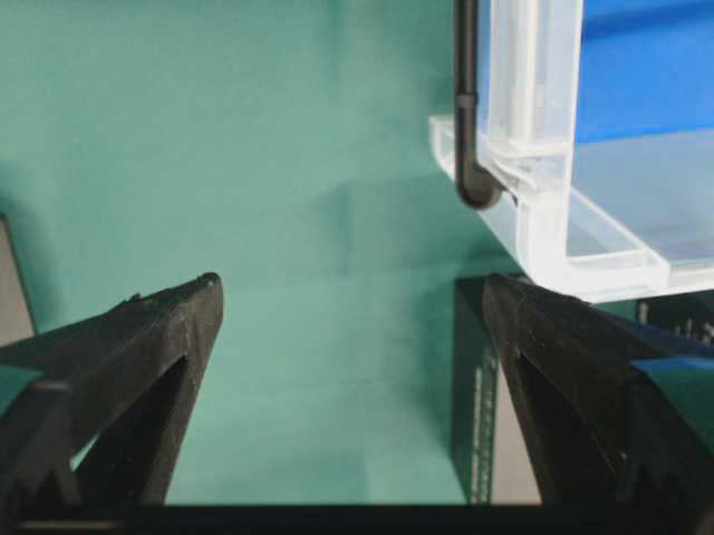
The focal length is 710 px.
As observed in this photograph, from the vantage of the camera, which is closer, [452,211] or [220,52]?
[220,52]

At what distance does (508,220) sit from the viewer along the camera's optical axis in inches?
11.41

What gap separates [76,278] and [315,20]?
0.19 meters

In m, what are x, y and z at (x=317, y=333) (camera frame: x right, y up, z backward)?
(-0.017, -0.044, -0.438)

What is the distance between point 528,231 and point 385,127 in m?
0.16

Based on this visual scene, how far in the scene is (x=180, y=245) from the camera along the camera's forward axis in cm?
40.2

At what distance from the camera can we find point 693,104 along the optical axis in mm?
389

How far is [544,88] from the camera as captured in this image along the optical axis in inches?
9.05

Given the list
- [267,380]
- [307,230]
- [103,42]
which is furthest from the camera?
[267,380]

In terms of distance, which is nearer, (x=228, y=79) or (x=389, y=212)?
(x=228, y=79)

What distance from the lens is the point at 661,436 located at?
8.8 cm

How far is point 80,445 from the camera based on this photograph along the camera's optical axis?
98 mm

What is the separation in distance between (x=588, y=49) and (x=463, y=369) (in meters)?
0.20

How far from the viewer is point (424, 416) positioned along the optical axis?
1.562 feet

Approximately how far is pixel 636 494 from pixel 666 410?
0.01 metres

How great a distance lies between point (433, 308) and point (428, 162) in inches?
3.70

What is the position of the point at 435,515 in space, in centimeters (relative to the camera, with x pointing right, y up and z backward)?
(1.0, -2.8, -7.7)

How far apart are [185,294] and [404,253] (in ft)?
0.95

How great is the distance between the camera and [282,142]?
0.39m

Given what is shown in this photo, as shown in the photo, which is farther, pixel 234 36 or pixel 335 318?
pixel 335 318

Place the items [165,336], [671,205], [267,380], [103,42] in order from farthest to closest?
[267,380] > [103,42] > [671,205] > [165,336]

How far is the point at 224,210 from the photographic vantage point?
39.7cm

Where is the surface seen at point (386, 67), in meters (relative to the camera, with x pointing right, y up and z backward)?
(0.022, 0.104, -0.381)
